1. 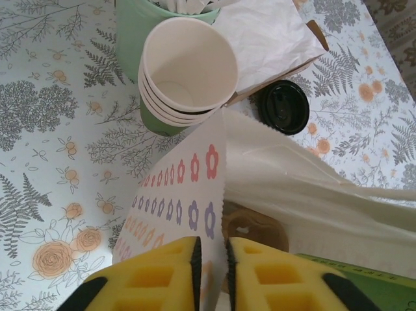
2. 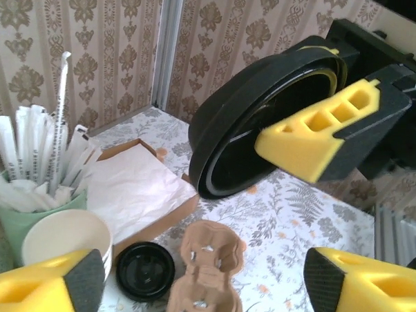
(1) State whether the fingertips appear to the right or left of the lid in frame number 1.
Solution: left
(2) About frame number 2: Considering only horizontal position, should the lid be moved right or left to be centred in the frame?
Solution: right
